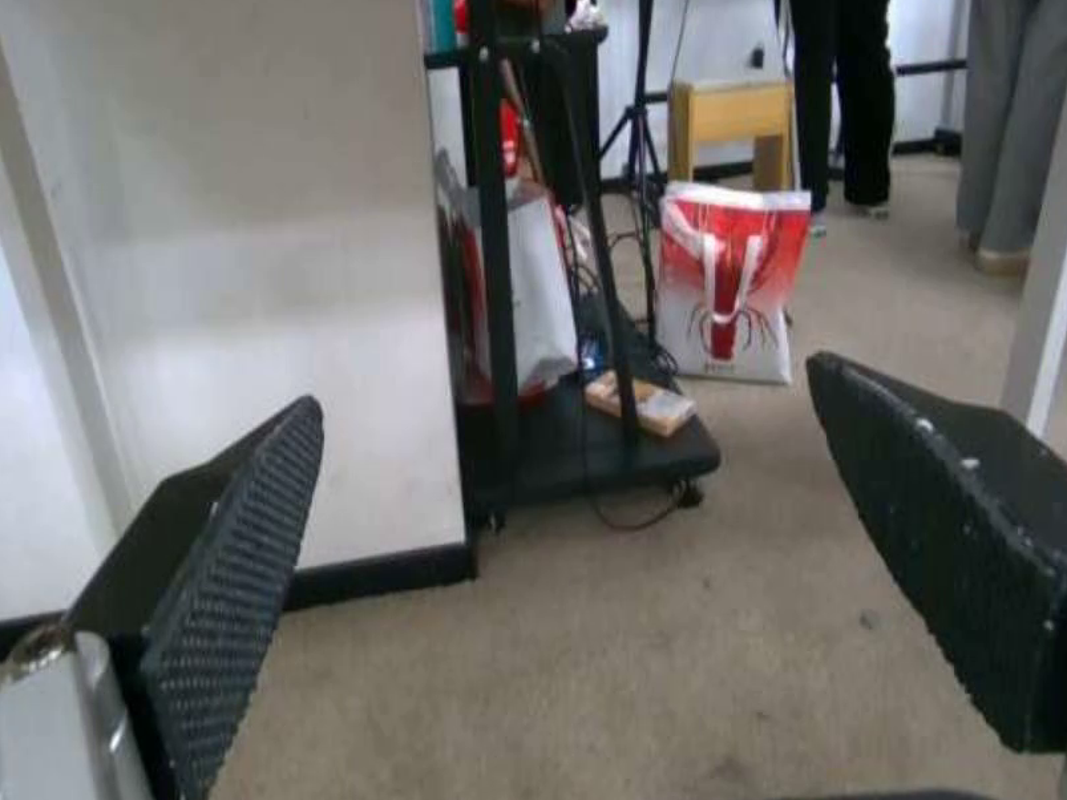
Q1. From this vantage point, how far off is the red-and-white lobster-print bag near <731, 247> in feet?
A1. 4.4 ft.

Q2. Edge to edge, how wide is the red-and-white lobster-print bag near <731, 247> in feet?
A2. 0.9 ft.

